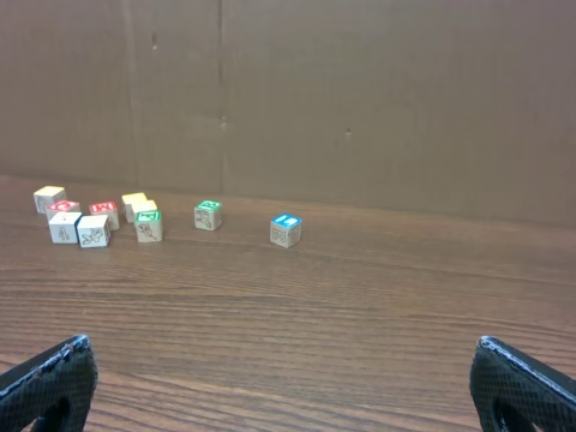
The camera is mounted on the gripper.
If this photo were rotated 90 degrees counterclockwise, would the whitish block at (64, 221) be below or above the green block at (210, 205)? Below.
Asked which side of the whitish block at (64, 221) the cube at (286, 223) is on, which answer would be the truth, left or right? Right.
